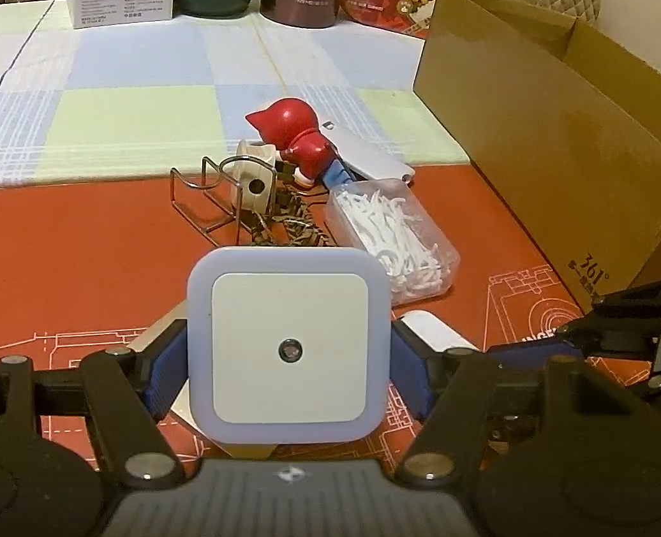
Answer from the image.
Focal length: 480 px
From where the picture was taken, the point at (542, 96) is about 0.313 m away.
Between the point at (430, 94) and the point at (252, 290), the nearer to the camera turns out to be the point at (252, 290).
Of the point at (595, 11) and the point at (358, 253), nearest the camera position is the point at (358, 253).
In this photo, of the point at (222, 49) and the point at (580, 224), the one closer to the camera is the point at (580, 224).
